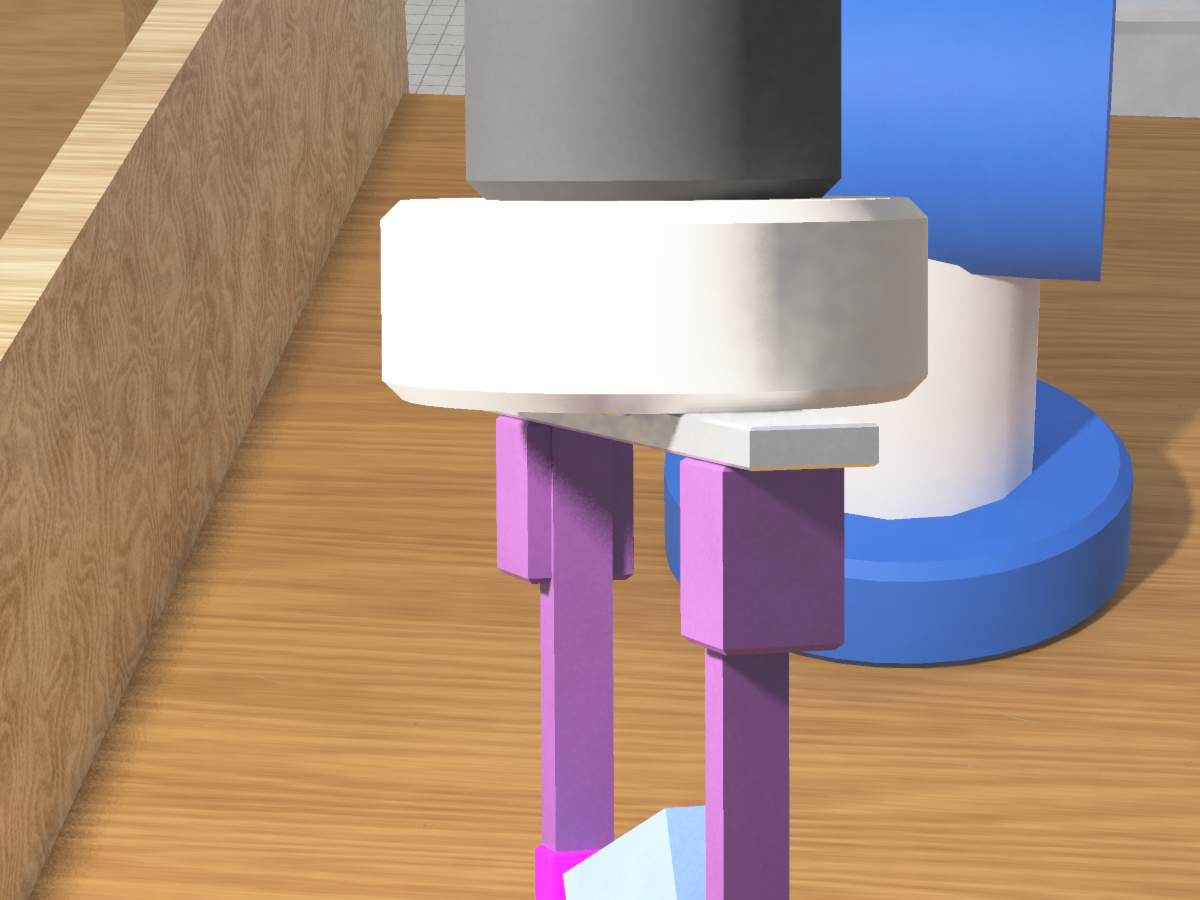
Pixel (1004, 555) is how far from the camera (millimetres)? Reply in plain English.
The range from the camera to pixel (1004, 555) is 1028 mm.

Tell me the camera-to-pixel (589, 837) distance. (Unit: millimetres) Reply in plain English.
From the viewpoint of this photo, pixel (589, 837) is 593 mm away.

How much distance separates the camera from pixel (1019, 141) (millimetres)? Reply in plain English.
Relative to the camera, pixel (1019, 141) sits at a depth of 973 mm.

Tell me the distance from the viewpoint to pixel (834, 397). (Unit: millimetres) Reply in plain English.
In camera coordinates, pixel (834, 397) has a depth of 522 mm.

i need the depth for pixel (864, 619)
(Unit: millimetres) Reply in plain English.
Pixel (864, 619) has a depth from the camera of 1030 mm.

